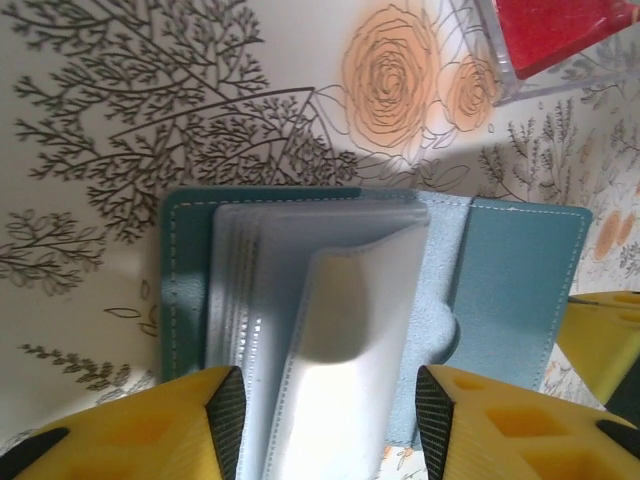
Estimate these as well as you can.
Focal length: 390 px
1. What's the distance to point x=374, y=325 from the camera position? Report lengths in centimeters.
10.4 centimeters.
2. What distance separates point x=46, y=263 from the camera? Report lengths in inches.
3.0 inches.
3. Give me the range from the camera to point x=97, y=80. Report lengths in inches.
2.9 inches.
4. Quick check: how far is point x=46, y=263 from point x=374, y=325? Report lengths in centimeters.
7.6 centimeters.
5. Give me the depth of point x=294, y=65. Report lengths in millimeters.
95 millimeters.
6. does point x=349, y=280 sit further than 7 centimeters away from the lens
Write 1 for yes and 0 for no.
1
